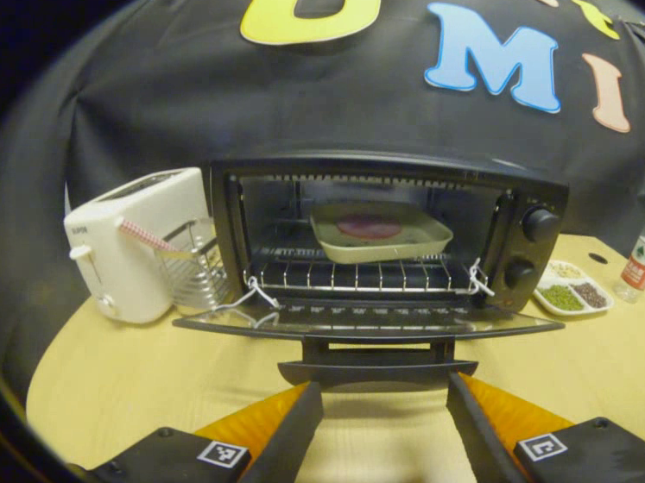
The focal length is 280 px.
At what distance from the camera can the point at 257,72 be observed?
1.545ft

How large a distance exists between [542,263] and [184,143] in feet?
2.301

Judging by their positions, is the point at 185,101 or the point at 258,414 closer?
the point at 258,414

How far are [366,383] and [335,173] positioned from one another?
17.4 cm

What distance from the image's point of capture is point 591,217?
502 mm

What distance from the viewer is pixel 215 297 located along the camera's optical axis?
33.7 cm

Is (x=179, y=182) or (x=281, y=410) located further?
(x=179, y=182)

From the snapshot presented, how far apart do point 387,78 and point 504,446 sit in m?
0.617

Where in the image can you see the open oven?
(383,238)

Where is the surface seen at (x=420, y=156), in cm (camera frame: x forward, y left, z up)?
(20.8, -7.7, 8.1)

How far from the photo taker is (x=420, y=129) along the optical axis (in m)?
0.499

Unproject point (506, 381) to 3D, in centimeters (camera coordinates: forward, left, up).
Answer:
(18.5, -16.7, -15.0)

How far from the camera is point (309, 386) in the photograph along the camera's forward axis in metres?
0.131

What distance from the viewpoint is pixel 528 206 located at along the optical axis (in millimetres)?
205

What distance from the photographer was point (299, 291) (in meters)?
0.271

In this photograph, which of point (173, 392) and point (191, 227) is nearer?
point (173, 392)

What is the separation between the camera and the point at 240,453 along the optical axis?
6.3cm

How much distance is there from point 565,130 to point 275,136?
2.251 ft
